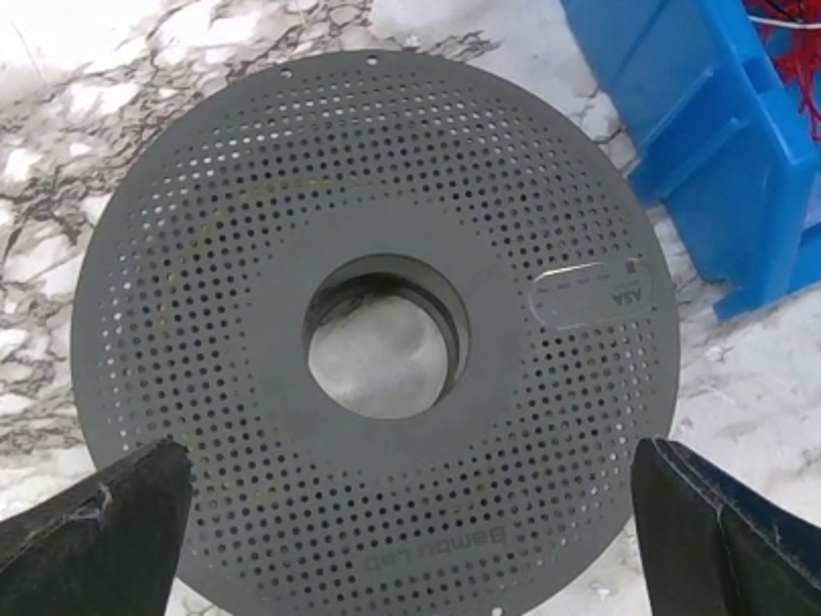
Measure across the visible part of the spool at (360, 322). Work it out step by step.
Physical span ≈ 19.8 cm
Opposite edges: (201, 104), (556, 590)
Apparent span = √((556 - 201)² + (590 - 104)²) = 602 px
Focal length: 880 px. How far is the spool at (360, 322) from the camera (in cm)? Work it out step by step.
Depth = focal length × physical span / apparent span = 880 × 19.8 / 602 = 28.9 cm
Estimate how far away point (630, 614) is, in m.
0.35
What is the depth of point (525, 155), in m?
0.30
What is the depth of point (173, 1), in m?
0.37
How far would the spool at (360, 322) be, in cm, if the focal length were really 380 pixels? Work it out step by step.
Depth = focal length × physical span / apparent span = 380 × 19.8 / 602 = 12.5 cm
